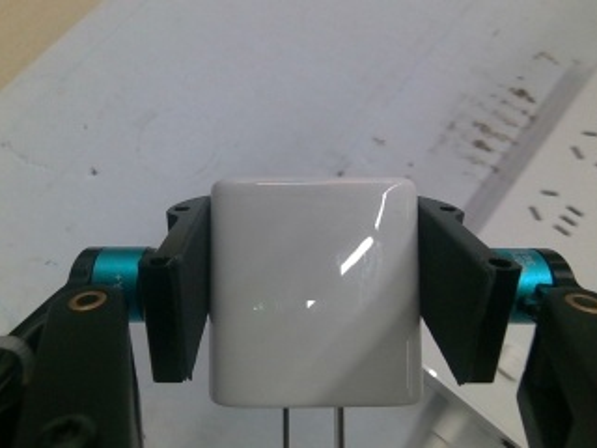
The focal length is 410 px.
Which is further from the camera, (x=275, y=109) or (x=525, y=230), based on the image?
(x=275, y=109)

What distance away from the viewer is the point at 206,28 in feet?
0.885

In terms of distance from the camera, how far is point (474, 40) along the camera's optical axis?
26.8 cm

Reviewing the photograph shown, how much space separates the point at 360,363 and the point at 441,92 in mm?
213

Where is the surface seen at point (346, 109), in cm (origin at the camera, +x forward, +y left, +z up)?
(25.3, -2.9, 7.1)

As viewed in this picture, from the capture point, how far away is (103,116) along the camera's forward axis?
250 mm

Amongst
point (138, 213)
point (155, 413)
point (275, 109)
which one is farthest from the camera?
point (275, 109)

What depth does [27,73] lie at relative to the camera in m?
0.259

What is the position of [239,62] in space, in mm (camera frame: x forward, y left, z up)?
(262, 39, 105)

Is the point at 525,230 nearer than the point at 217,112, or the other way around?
the point at 525,230

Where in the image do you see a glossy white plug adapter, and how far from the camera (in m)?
(314, 288), 0.093 m

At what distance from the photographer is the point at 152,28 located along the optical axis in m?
0.270

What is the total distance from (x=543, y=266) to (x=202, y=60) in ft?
0.789

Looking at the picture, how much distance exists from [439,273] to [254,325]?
0.139 feet

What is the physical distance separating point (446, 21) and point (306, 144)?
129 mm

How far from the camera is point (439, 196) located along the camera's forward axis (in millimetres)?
237

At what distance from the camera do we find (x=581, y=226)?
203 millimetres

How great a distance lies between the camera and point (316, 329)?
92 millimetres
